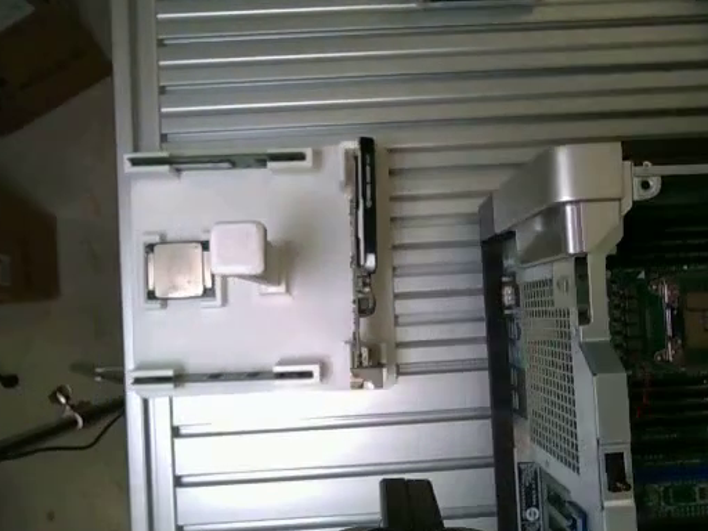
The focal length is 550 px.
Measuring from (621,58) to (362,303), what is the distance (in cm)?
31.3

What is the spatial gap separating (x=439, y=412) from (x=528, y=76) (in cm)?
28.9

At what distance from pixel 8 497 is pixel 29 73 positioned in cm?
96.5

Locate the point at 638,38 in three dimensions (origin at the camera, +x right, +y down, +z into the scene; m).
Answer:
(0.242, -0.193, 0.463)

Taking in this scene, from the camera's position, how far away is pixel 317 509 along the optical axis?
0.426 metres

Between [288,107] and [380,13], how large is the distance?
111 mm

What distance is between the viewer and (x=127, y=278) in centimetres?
44.0

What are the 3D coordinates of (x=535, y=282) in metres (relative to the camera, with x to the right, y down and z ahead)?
(0.117, 0.011, 0.348)

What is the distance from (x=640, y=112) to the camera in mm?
456

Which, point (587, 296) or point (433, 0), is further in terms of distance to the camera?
point (433, 0)

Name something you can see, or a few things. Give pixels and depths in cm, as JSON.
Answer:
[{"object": "white holder", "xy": [242, 188], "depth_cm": 43.9}, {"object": "case", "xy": [552, 230], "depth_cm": 30.1}, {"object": "ram", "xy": [248, 162], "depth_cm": 42.9}]

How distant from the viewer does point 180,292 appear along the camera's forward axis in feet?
1.378

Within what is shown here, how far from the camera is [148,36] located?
0.463 meters

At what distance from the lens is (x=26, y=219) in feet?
3.924

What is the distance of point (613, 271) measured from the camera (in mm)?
426

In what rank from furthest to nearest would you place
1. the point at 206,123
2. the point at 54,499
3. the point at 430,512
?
the point at 54,499 → the point at 206,123 → the point at 430,512

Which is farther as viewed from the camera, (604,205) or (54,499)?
(54,499)

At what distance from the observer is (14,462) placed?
1.265m
